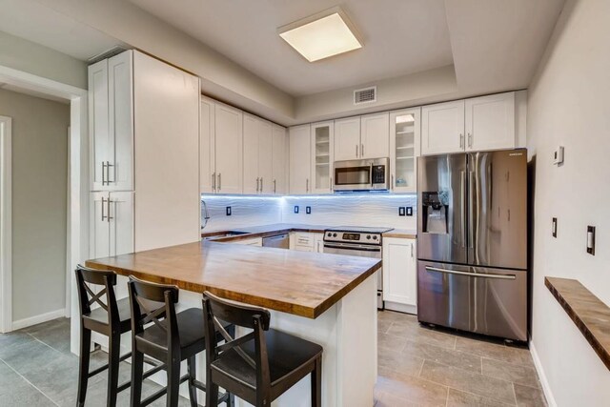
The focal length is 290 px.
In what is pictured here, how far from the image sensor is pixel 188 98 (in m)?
2.48

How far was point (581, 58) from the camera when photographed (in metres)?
1.36

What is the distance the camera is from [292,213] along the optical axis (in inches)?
187

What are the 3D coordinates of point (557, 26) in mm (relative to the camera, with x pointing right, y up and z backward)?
(1527, 1074, -1781)

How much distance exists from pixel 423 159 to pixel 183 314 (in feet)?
8.26

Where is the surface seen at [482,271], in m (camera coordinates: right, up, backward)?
(1.62, -0.62, -2.67)

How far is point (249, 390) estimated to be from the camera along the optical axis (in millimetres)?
1051

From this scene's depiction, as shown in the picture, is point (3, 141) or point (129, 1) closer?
point (129, 1)

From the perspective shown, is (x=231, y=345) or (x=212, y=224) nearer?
(x=231, y=345)

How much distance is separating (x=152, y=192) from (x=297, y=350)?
1.64 metres

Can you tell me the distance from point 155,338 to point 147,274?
33cm

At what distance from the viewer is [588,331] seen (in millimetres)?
889

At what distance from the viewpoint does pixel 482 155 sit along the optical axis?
105 inches

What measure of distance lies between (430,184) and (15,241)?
416 cm

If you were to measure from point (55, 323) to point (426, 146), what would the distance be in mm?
4421

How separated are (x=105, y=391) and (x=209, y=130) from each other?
2325 mm

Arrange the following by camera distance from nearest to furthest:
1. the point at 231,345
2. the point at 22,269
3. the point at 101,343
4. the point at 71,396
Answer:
1. the point at 231,345
2. the point at 71,396
3. the point at 101,343
4. the point at 22,269

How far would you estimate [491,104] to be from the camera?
303 centimetres

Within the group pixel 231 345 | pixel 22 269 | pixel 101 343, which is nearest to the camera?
pixel 231 345

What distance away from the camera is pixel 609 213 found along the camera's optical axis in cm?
104

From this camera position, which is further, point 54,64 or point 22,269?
point 22,269

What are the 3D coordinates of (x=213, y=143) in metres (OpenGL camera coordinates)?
(-0.97, 0.64, -3.14)

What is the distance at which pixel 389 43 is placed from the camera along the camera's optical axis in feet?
8.50
